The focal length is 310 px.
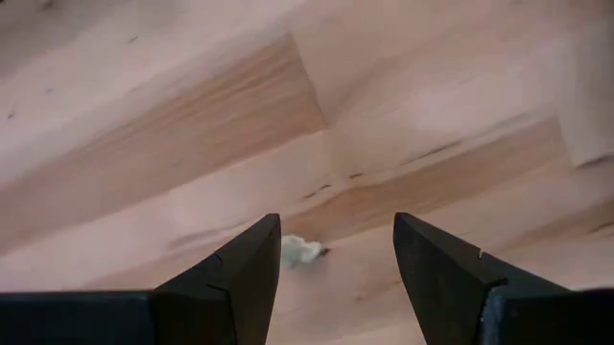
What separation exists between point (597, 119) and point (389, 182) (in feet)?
0.235

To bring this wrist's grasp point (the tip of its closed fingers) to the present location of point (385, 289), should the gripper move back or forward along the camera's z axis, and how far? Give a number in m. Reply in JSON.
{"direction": "forward", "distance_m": 0.020}

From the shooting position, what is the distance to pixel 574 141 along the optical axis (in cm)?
10.7

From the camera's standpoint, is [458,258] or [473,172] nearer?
[458,258]

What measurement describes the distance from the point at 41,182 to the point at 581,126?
22.4cm

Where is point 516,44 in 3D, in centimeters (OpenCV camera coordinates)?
(6.8, -4.3, 10.3)

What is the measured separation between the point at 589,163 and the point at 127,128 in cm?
17.8

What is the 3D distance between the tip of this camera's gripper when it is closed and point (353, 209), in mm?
16

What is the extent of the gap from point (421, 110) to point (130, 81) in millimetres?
116

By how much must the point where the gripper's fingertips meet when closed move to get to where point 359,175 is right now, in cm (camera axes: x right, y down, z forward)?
(0.7, -1.7, 1.2)

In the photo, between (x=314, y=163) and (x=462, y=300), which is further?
(x=314, y=163)

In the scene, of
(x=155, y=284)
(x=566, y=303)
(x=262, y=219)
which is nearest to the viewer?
(x=566, y=303)

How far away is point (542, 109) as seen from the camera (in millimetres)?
106

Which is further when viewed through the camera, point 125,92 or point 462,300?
point 125,92

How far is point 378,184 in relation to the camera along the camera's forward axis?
12.1 cm

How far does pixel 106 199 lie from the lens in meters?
0.141

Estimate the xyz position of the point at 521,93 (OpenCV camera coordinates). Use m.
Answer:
(0.072, -0.027, 0.106)

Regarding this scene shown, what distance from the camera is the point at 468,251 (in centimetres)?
7.4

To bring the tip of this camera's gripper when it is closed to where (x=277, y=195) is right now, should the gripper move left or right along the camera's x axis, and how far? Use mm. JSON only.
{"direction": "left", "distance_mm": 25}

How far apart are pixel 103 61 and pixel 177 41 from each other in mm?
35

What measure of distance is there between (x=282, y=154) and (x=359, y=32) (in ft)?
0.175

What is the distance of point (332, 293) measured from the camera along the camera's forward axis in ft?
0.437

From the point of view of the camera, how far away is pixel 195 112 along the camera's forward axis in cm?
12.5

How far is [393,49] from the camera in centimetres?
10.9

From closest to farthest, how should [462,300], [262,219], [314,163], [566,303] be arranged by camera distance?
1. [566,303]
2. [462,300]
3. [262,219]
4. [314,163]

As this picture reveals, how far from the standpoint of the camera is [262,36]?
115 millimetres

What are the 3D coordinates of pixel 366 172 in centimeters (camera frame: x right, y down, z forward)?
(2.1, 0.0, 12.0)
